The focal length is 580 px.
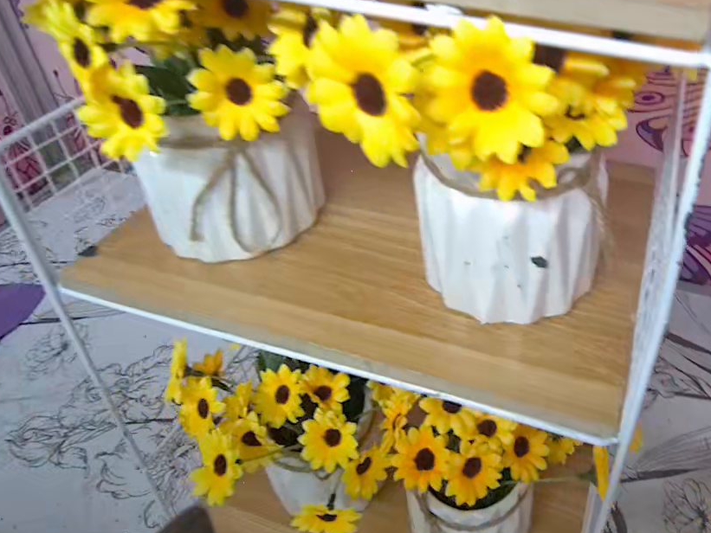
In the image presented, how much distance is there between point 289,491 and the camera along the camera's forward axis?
0.448 meters

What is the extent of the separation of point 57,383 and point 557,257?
0.547 metres

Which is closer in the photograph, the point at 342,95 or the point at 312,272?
the point at 342,95

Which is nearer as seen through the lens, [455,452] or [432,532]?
[455,452]

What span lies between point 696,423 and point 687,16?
1.530 feet

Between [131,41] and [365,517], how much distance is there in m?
0.359

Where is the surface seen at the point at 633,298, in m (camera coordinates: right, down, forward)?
(0.134, 0.015, 0.262)

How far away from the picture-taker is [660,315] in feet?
0.590

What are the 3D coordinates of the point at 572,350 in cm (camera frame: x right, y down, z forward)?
(9.7, 3.5, 24.9)

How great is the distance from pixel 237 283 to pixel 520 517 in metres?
0.235

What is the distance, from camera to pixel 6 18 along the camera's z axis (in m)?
0.863

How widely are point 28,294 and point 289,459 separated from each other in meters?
0.449

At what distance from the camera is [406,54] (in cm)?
15.9

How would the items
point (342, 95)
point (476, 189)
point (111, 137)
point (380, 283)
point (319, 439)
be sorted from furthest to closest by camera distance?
point (319, 439) > point (380, 283) > point (111, 137) > point (476, 189) > point (342, 95)

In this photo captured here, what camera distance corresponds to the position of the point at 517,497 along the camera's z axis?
378 mm

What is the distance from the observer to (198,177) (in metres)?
0.298

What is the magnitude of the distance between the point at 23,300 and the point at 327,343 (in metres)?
0.554

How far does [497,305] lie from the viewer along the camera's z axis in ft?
0.848

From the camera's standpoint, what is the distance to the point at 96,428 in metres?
0.599

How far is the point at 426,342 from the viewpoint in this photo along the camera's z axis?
27.0 centimetres

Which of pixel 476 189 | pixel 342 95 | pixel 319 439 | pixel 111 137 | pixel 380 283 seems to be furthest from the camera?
pixel 319 439

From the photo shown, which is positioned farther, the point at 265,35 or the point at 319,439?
the point at 319,439

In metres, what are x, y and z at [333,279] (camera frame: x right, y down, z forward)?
(-0.008, 0.005, 0.310)
